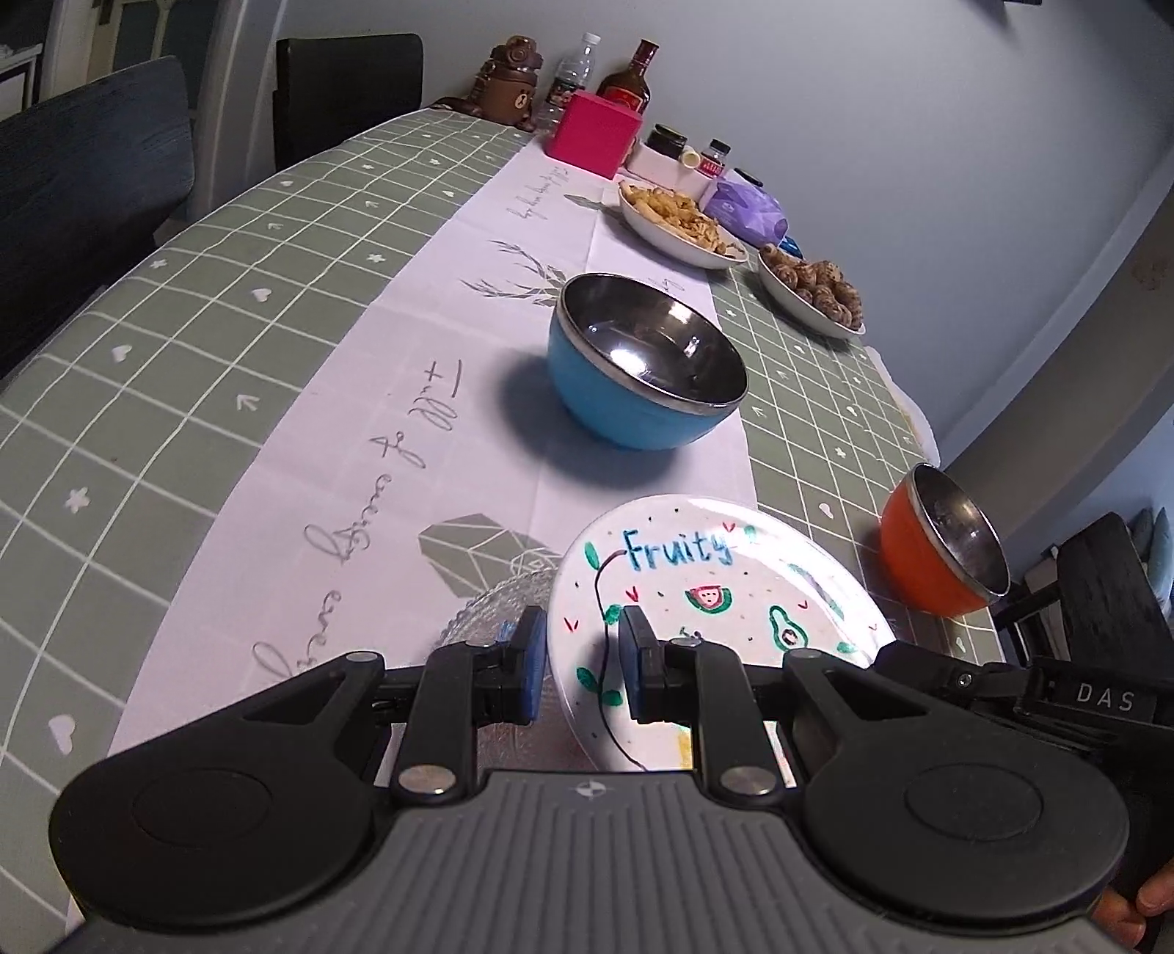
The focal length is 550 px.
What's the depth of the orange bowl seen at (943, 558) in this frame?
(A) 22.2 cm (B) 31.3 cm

B

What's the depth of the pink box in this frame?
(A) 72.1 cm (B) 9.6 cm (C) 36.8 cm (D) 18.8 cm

A

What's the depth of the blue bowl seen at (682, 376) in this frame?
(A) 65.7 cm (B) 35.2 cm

B

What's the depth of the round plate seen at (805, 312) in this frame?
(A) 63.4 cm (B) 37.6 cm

A

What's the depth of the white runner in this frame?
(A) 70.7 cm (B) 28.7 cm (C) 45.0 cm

B

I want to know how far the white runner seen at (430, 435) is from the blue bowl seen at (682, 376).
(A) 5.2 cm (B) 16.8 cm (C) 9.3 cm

B

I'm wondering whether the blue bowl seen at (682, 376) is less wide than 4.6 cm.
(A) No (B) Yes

A

